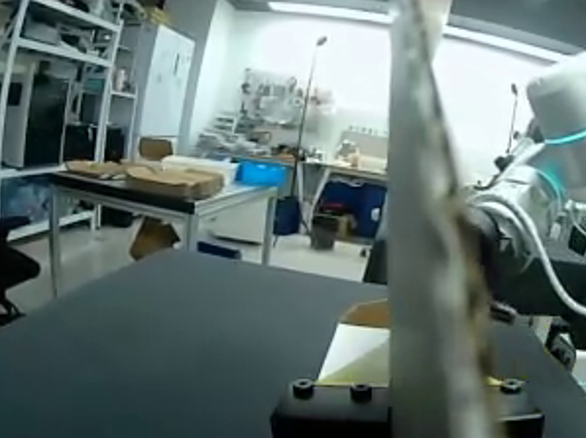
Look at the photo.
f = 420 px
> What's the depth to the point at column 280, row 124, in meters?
4.852 meters
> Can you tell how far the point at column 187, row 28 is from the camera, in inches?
170.2 inches
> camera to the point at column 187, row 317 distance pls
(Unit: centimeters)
54.5 centimeters
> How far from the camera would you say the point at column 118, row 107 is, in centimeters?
352.1 centimeters
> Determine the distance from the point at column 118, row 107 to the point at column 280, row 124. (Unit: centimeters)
200.4 centimeters
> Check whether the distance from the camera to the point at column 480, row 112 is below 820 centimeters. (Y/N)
Y
